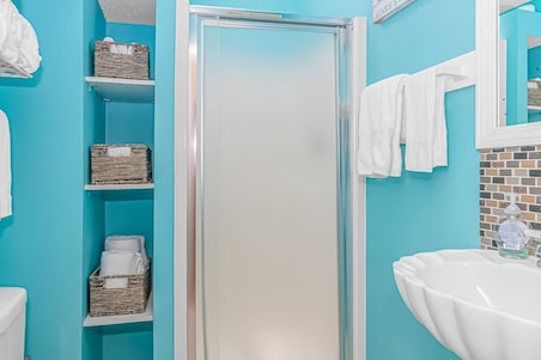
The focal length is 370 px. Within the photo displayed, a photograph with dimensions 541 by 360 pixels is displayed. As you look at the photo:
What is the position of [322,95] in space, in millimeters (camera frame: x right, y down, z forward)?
(260, -428, 1870)

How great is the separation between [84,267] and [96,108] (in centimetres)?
80

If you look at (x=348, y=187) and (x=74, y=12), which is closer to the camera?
(x=74, y=12)

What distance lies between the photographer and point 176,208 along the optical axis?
1699 millimetres

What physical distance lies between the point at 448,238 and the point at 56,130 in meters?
1.61

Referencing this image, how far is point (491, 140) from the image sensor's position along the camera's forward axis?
115 cm

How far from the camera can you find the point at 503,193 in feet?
3.69

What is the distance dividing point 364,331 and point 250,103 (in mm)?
1294

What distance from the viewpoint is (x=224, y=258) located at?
5.80 feet

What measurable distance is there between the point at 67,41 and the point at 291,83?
1.02 m

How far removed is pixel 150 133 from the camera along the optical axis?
2.18m

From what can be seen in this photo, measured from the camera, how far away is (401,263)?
3.30 ft

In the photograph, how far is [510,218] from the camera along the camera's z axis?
1061mm

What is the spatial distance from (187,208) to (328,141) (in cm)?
77

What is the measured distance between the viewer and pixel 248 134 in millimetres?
1775

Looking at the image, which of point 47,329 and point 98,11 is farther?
point 98,11

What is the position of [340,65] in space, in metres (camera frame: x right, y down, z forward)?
(0.36, -0.59, 1.90)

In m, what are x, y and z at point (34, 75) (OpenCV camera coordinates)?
(-0.99, -0.44, 1.51)

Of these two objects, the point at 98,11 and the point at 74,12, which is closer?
the point at 74,12

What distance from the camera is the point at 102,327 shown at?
207 cm

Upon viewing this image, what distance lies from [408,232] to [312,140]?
0.62m
